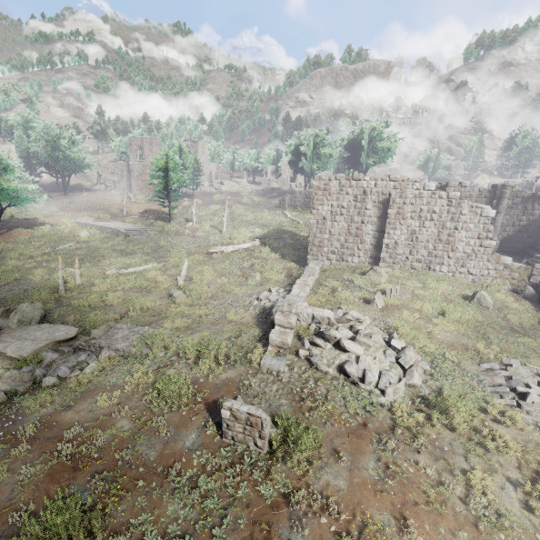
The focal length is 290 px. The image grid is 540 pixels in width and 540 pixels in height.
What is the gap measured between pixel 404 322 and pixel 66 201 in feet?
200

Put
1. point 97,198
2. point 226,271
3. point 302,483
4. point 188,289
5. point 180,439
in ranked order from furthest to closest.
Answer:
point 97,198 → point 226,271 → point 188,289 → point 180,439 → point 302,483

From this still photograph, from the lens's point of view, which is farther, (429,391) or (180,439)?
(429,391)

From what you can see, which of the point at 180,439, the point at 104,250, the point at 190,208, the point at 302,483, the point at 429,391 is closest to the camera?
the point at 302,483

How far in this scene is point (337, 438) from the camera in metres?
8.33

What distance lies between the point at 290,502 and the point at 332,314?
286 inches

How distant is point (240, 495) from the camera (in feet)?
22.7

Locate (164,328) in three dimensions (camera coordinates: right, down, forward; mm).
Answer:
(-4974, 2748, 13506)

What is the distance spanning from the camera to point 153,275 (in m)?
20.2

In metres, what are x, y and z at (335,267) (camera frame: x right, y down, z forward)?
(4.64, -0.16, 20.66)

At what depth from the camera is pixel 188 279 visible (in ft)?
66.4

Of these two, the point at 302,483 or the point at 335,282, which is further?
the point at 335,282

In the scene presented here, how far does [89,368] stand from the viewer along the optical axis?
10786 mm

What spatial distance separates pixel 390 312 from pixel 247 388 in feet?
28.1

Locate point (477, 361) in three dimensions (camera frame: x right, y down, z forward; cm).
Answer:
(850, 374, 1210)

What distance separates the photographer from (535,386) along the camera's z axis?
10.5m

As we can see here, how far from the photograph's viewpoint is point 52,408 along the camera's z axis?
8.99 meters

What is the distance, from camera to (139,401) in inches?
360

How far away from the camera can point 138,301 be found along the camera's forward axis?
54.3 feet

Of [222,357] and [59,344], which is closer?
[222,357]

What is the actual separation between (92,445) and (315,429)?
6117mm

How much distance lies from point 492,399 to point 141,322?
1545 centimetres

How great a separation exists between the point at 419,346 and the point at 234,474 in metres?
9.12
